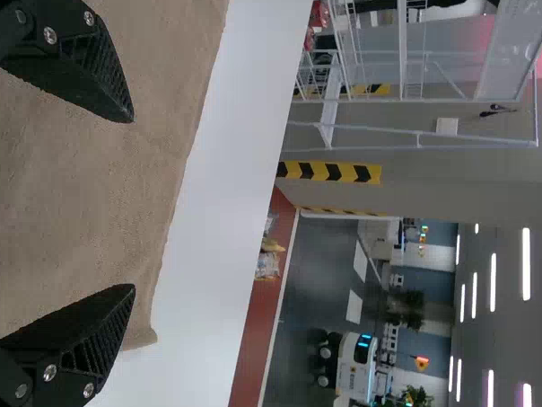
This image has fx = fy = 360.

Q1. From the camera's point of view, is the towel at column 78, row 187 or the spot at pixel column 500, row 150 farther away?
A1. spot at pixel column 500, row 150

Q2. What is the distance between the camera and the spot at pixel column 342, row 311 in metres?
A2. 5.88

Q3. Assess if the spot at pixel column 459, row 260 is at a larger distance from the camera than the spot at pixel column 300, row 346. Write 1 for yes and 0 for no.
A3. 1

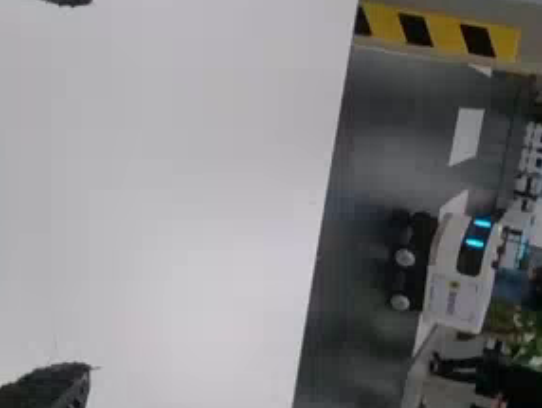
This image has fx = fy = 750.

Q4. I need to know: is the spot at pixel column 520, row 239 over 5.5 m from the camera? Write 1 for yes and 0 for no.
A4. 1

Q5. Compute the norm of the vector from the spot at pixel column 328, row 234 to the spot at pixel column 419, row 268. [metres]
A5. 1.75

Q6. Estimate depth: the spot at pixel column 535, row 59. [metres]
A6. 2.03

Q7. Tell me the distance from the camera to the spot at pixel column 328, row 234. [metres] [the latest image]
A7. 3.57

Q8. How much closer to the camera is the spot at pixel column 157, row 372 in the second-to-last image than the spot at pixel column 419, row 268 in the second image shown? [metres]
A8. 4.75

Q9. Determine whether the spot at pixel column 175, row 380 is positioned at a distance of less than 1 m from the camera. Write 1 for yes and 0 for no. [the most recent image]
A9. 1

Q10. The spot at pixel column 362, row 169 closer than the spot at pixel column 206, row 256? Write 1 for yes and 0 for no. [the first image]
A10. 0

